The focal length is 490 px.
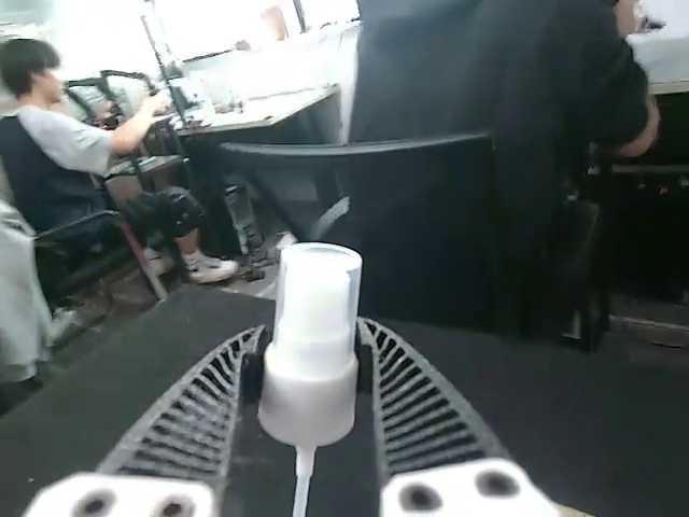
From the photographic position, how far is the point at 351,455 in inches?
16.30

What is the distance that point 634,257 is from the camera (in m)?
1.334

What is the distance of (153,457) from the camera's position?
0.085 meters

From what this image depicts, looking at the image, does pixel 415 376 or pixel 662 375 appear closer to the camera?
pixel 415 376

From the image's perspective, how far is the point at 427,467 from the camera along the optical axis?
8.6cm

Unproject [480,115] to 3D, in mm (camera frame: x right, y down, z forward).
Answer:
(186, -179, 637)

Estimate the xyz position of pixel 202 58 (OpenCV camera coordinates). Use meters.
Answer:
(-0.679, -0.988, 2.487)

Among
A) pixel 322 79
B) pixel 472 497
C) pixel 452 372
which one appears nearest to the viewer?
pixel 472 497

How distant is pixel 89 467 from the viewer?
0.477 meters

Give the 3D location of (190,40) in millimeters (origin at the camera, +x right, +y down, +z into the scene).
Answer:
(-768, -1115, 2567)

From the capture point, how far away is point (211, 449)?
8.8 centimetres

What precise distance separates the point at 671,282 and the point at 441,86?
1.049 meters

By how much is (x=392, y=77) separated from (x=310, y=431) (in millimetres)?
646

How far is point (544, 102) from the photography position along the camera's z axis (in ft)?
1.996

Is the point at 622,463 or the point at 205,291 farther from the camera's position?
the point at 205,291

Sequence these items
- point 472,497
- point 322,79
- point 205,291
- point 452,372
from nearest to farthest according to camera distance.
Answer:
point 472,497, point 452,372, point 205,291, point 322,79

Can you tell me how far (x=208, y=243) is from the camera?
229.8 centimetres

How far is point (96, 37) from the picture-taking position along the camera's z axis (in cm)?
229.8

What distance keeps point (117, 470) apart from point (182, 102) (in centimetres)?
239.9

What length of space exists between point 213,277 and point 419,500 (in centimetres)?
213.4

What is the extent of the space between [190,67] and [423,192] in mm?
2221

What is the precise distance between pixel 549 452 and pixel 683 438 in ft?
0.312

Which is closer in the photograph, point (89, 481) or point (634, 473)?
point (89, 481)
